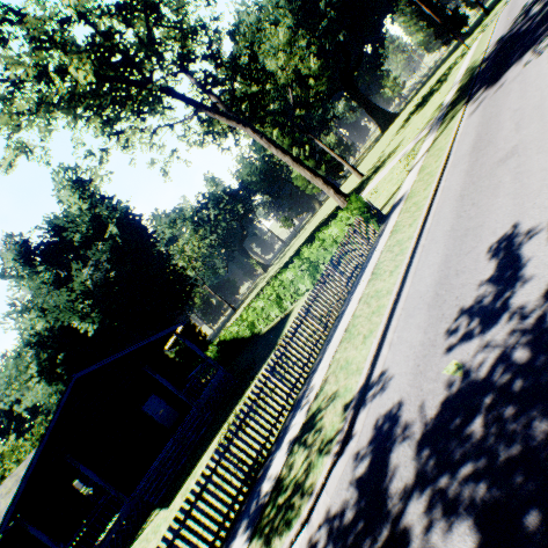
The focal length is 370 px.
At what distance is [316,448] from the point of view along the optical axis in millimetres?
7604

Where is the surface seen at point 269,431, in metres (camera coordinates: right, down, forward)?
(-0.08, 4.20, 10.16)

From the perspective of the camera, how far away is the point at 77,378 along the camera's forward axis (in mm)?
18434

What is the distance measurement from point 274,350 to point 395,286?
9816 millimetres

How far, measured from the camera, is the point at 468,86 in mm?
22671

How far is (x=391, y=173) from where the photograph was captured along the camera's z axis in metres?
26.3

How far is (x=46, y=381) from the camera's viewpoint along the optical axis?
33.8 m

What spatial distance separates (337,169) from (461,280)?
66957 mm

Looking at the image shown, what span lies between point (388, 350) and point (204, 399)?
50.4 feet

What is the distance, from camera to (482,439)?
4.40 m

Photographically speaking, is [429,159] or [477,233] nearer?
[477,233]

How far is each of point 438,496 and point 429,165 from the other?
15.5m

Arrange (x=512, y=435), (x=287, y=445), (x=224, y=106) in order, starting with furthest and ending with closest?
(x=224, y=106) > (x=287, y=445) > (x=512, y=435)

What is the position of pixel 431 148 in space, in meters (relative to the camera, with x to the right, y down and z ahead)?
(8.39, -6.64, 18.90)

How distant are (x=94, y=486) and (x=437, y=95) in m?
46.2

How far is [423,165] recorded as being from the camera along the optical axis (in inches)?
701

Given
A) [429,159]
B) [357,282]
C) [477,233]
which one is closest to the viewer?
[477,233]

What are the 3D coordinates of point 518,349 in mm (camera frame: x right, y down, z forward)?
(3277, 998, 4820)

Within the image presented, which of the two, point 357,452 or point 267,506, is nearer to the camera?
point 357,452

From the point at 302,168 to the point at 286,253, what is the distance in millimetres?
52803

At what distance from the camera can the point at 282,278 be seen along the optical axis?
2150 centimetres

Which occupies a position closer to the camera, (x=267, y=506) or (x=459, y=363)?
(x=459, y=363)

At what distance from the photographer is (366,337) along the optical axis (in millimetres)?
9259
